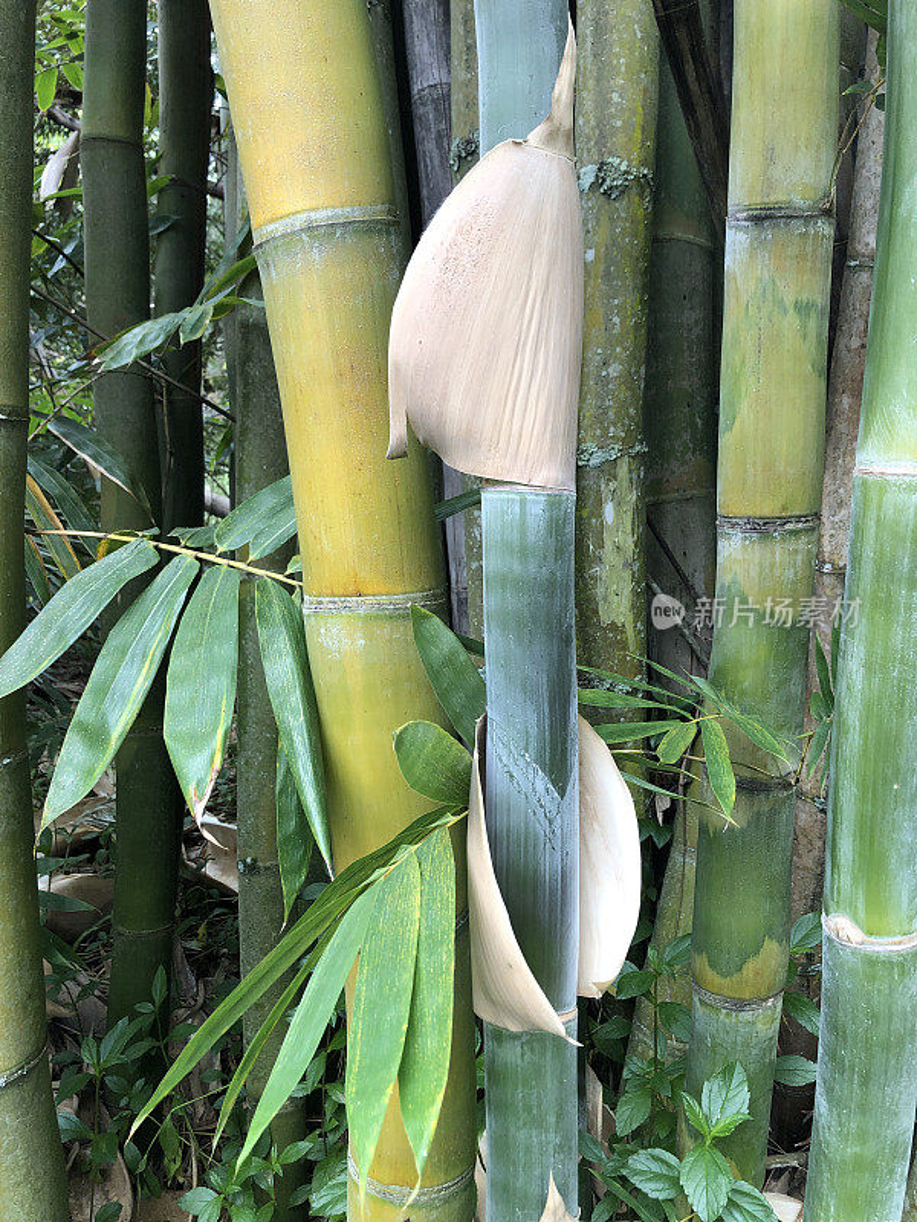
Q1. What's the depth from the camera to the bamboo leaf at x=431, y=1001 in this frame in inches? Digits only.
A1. 35.4

